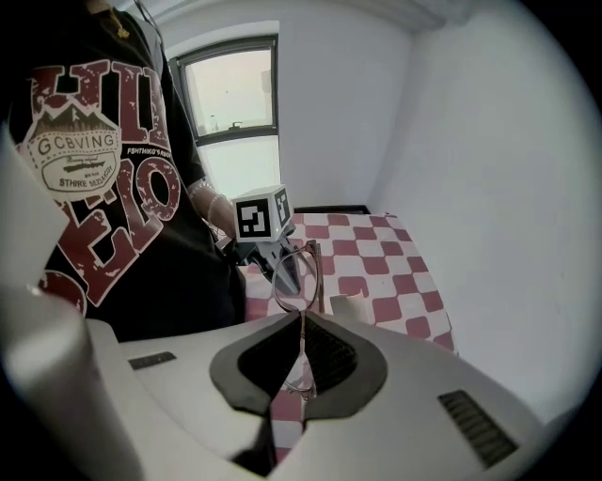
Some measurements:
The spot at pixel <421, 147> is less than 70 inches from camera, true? yes
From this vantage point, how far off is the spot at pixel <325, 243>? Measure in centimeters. 46.6 centimeters
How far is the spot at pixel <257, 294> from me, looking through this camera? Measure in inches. 13.8 inches
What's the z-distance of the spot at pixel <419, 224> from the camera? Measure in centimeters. 93.0 centimeters
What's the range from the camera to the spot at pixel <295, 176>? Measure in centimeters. 130.7 centimeters
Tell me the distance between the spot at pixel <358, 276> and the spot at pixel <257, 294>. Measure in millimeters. 288 millimeters
